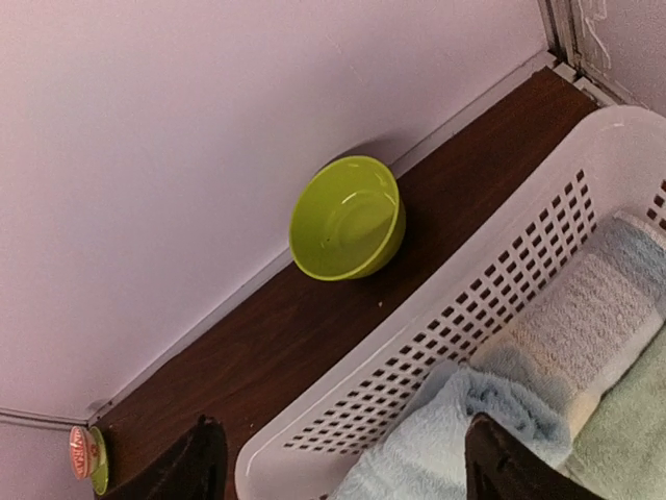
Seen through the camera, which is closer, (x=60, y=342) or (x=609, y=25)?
(x=609, y=25)

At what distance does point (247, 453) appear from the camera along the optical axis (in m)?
0.212

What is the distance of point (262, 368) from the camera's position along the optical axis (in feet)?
1.216

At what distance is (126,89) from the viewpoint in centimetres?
21.5

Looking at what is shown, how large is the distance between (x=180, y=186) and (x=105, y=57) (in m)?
0.140

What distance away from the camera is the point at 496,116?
307mm

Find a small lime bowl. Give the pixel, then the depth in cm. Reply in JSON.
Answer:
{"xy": [349, 217], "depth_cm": 34.7}

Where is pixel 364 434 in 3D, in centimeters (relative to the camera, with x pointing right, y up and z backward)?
(2.0, -13.9, -23.8)

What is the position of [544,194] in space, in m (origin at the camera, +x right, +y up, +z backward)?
(0.109, 0.028, -0.164)

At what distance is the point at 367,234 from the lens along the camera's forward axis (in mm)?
336

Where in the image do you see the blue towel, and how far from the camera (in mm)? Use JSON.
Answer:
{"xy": [436, 453], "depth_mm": 159}

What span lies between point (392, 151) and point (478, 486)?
0.320 metres

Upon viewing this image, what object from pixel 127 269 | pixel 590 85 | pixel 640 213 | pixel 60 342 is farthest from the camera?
pixel 60 342

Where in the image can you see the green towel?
[637, 422]

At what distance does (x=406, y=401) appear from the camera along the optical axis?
227 mm

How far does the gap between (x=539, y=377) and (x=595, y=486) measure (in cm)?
7.8

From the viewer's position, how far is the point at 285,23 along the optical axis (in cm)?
22.3

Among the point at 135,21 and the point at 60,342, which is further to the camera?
the point at 60,342

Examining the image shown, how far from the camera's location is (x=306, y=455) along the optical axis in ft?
0.744

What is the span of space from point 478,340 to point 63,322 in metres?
0.501
